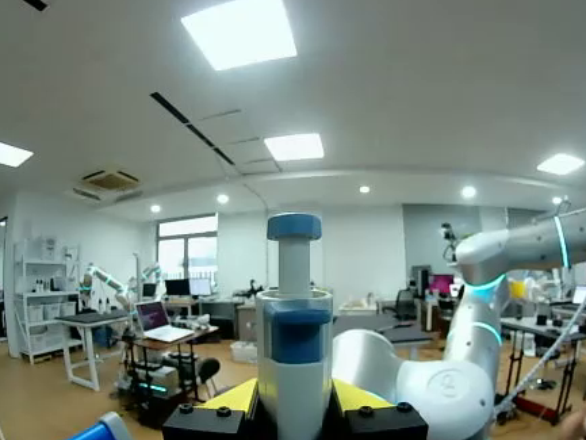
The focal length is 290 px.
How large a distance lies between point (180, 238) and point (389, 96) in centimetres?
504.7

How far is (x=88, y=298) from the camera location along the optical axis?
2264 millimetres

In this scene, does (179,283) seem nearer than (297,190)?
No

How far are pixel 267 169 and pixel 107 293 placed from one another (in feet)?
9.043

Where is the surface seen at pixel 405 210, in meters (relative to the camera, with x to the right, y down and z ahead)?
(2.182, -0.242, 5.342)

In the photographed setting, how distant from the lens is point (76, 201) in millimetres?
4010

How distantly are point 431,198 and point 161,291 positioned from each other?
4.671 m

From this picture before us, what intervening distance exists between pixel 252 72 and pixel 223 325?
438.9cm

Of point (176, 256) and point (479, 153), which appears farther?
point (176, 256)

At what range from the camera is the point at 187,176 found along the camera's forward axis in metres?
3.975

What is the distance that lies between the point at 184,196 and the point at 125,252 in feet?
6.513

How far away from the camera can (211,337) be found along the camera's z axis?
4813 millimetres

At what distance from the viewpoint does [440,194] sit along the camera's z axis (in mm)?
4646

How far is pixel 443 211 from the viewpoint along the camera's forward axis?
5.213 meters

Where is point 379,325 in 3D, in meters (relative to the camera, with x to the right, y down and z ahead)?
(0.684, 0.807, 2.065)

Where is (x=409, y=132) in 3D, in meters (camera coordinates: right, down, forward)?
(1.229, -0.990, 2.831)

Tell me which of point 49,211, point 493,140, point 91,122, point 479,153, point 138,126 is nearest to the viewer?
point 91,122

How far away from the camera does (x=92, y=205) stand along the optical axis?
14.122 ft

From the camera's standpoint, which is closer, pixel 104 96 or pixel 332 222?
pixel 104 96

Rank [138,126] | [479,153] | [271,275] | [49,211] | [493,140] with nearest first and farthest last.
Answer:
[138,126]
[493,140]
[479,153]
[49,211]
[271,275]

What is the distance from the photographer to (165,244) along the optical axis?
5.919 meters

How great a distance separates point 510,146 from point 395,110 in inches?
65.29

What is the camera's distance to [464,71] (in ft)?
5.641
